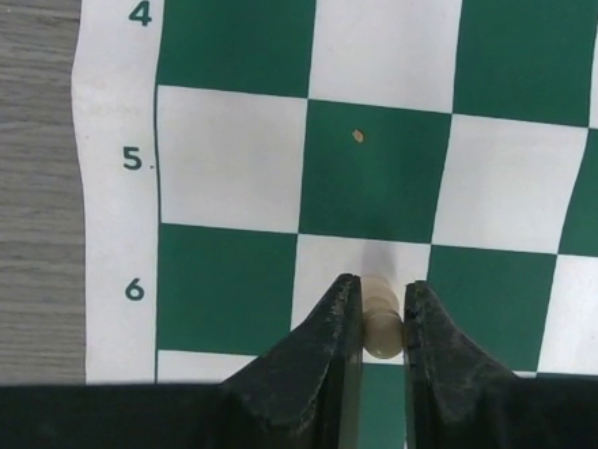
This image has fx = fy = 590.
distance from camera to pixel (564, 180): 15 centimeters
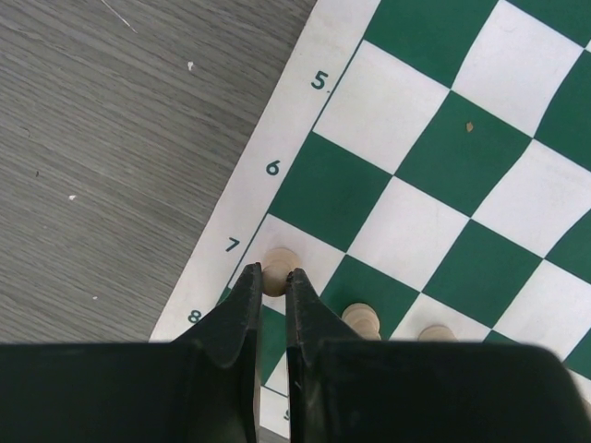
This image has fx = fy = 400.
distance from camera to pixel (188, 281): 17 centimeters
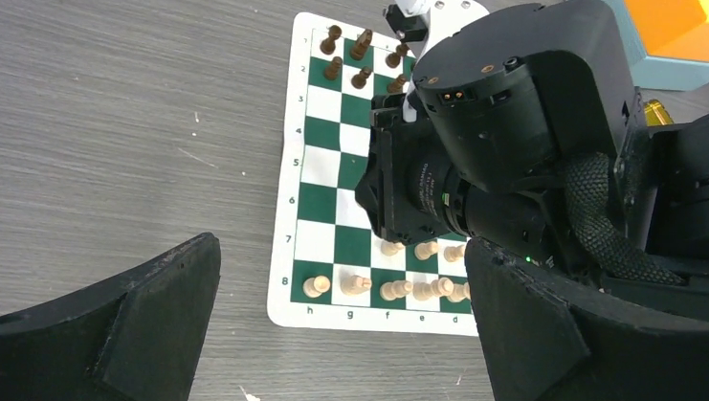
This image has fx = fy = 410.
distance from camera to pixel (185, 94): 37 centimeters
